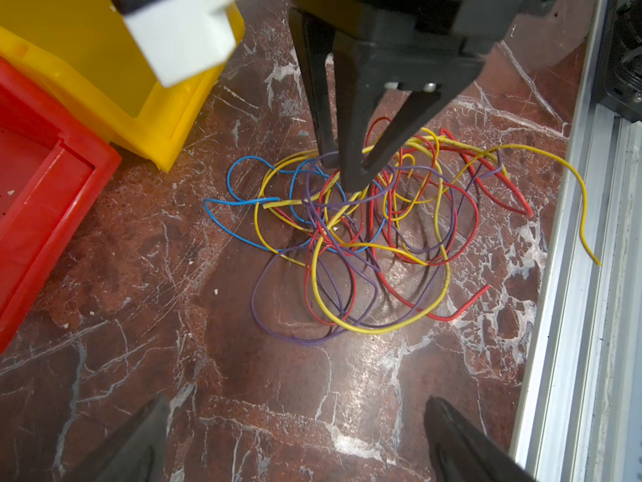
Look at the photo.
To get the red bin at x=1, y=171 centred in the shot as soon as possible, should the camera turn left or right?
=> left
Should the camera pan right to bring the yellow bin at x=66, y=41 to the centre of the shot?
=> no
